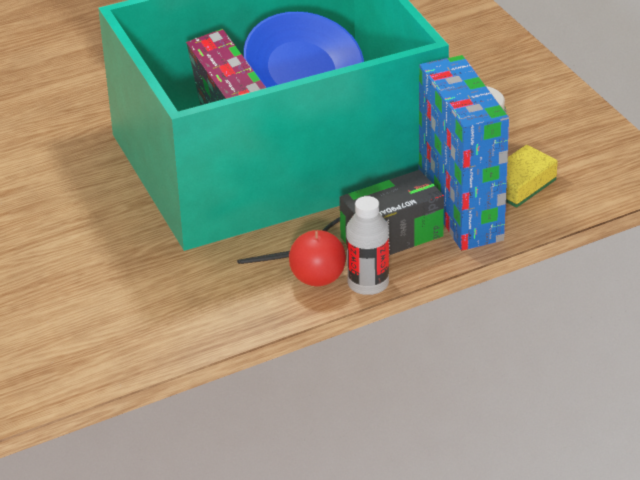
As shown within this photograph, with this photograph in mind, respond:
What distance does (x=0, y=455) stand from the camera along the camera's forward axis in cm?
242.6

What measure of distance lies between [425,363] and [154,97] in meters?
1.01

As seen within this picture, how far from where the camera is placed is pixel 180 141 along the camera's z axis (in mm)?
2578

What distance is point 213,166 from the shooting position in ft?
8.61

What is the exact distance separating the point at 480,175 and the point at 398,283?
0.18m

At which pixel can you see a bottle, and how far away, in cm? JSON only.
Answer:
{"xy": [367, 248], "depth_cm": 255.8}

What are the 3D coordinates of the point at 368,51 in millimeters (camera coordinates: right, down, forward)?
(72, -280, 2930)

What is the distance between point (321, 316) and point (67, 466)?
85.6 centimetres

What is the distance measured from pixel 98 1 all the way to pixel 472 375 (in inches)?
35.71

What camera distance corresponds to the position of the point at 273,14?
288.2 centimetres

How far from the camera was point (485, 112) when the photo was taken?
2567 millimetres

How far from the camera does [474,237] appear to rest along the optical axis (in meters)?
2.67

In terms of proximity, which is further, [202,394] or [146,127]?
[202,394]

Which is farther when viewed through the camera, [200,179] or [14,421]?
[200,179]

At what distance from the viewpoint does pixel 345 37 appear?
2.82 meters

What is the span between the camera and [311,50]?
2.82 m

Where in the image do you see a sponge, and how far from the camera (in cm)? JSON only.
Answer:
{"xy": [528, 174], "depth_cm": 274.4}

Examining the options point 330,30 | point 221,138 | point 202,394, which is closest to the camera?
point 221,138

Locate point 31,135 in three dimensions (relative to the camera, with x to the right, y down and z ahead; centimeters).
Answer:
(-42.6, -15.4, 291.0)
